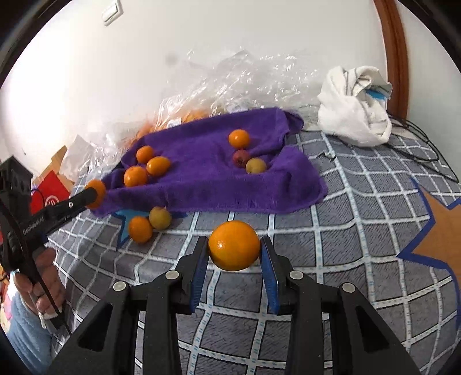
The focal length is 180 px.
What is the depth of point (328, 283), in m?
0.111
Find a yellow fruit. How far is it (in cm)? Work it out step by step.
Position in the image: (234, 245)
Edge pixels: (209, 249), (259, 241)
Apparent span = sqrt((259 - 209)^2 + (249 - 241)^2) = 51 px
Actual span: about 3.2 cm
Depth = focal length * actual span / apparent span = 180 * 3.2 / 51 = 11.3 cm
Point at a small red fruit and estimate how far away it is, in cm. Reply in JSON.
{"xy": [241, 156], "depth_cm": 22.9}
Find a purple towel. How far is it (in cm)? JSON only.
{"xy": [202, 171], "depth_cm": 25.4}
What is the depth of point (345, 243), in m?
0.127
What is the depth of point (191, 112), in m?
0.420
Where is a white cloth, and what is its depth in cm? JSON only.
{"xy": [353, 115], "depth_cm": 18.8}
